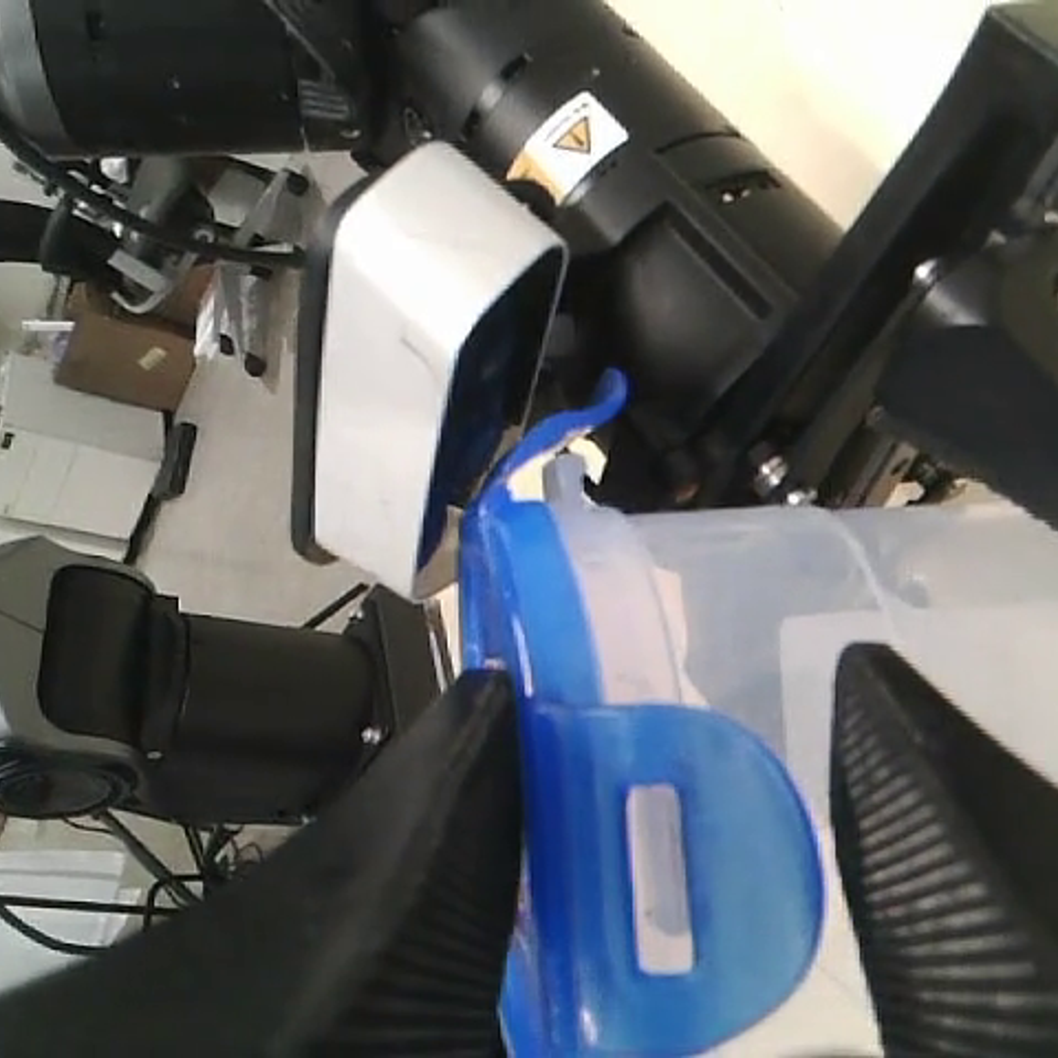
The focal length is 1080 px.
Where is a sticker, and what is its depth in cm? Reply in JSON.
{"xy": [583, 133], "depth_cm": 24.7}
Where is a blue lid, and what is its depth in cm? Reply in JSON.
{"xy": [675, 893], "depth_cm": 10.7}
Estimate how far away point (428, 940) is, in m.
0.07
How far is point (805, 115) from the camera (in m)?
0.36
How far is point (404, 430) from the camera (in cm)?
18.5
